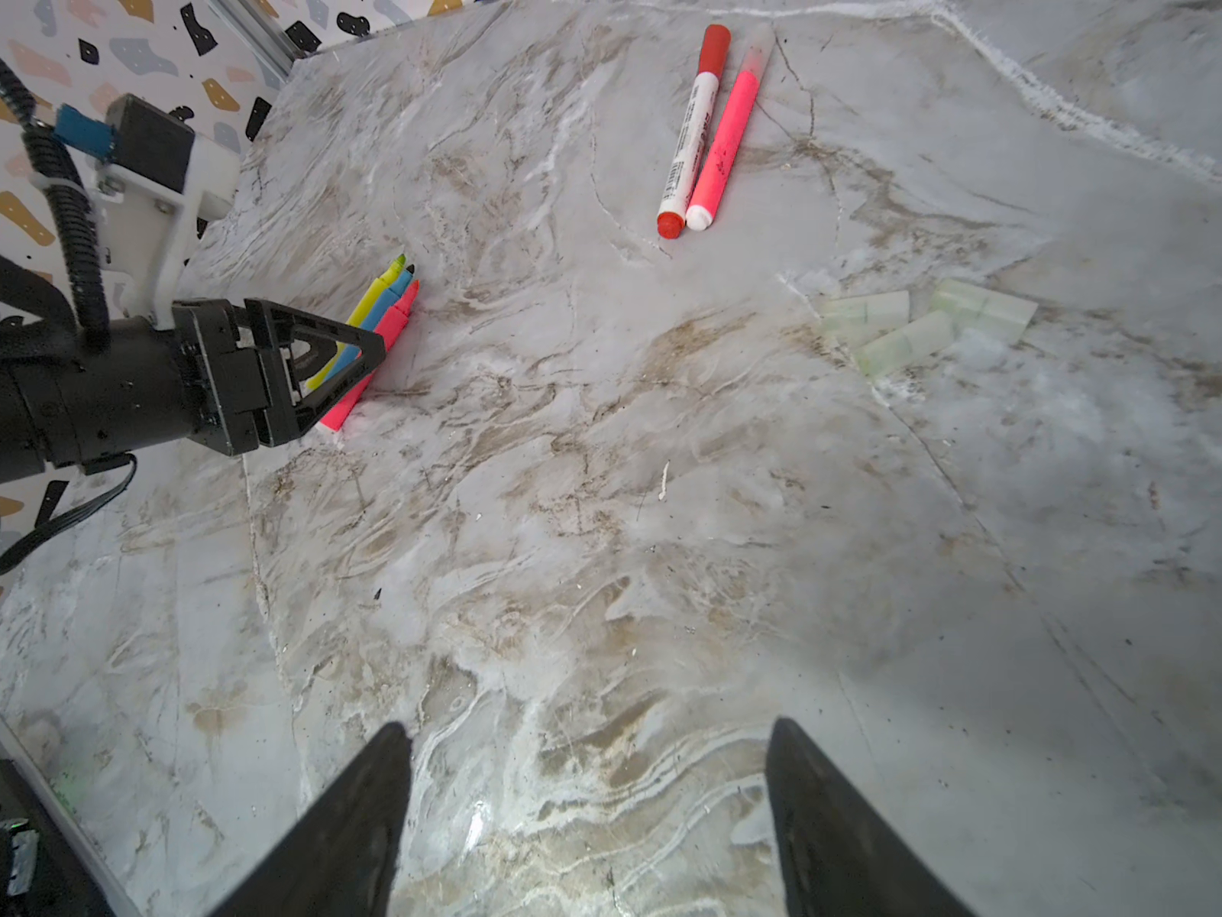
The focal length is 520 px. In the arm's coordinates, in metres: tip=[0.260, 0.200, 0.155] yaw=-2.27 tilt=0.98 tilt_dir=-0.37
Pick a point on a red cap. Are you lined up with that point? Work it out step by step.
Red cap: at (714, 46)
Where the gripper would land if it went straight down: (730, 725)
Gap right in the image: about 0.039 m (as if seen from straight overhead; perspective puts the point's pixel left of the landing spot)
Gap up in the image: about 0.361 m
Image right, in the arm's axes = (cos(yaw), sin(yaw)) = (cos(-2.27), sin(-2.27)) = (-0.644, -0.765)
Image up, in the arm's axes = (-sin(yaw), cos(yaw)) = (0.765, -0.644)
Move = gap right * image right + gap up * image up = 0.039 * (-0.644, -0.765) + 0.361 * (0.765, -0.644) = (0.251, -0.262) m
Goal = tip + move = (0.260, 0.200) + (0.251, -0.262) = (0.511, -0.062) m
Length of the move = sqrt(0.251^2 + (-0.262)^2) = 0.363 m
Lined up (within 0.02 m)? 0.363 >= 0.02, so no
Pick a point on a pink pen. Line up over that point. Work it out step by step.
Pink pen: at (760, 40)
Where the gripper would land if it went straight down: (730, 725)
Gap right in the image: about 0.067 m
Gap up in the image: about 0.370 m
Image right, in the arm's axes = (cos(yaw), sin(yaw)) = (cos(-2.27), sin(-2.27)) = (-0.644, -0.765)
Image up, in the arm's axes = (-sin(yaw), cos(yaw)) = (0.765, -0.644)
Move = gap right * image right + gap up * image up = 0.067 * (-0.644, -0.765) + 0.370 * (0.765, -0.644) = (0.240, -0.290) m
Goal = tip + move = (0.260, 0.200) + (0.240, -0.290) = (0.500, -0.090) m
Length of the move = sqrt(0.240^2 + (-0.290)^2) = 0.376 m
Lined up to begin with (within 0.02 m)? 0.376 >= 0.02, so no
